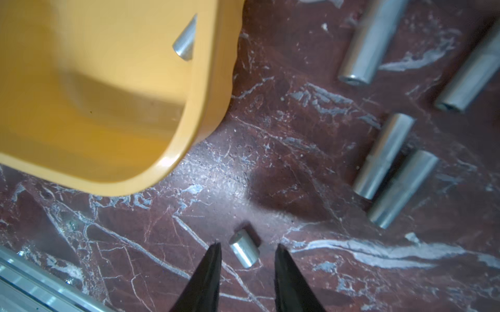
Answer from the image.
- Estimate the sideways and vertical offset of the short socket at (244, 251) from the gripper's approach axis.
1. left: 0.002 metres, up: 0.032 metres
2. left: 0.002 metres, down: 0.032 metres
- 2
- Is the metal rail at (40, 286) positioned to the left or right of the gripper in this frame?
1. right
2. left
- 2
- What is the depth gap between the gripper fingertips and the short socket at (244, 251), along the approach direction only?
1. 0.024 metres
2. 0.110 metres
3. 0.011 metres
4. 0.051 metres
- 1
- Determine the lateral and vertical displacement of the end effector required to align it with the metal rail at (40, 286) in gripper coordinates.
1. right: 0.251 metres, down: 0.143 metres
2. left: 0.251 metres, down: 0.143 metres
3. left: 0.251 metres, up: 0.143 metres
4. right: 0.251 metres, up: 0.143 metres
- 2
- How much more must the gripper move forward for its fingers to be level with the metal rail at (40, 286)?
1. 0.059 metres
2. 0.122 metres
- 1
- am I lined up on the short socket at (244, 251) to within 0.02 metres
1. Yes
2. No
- 2
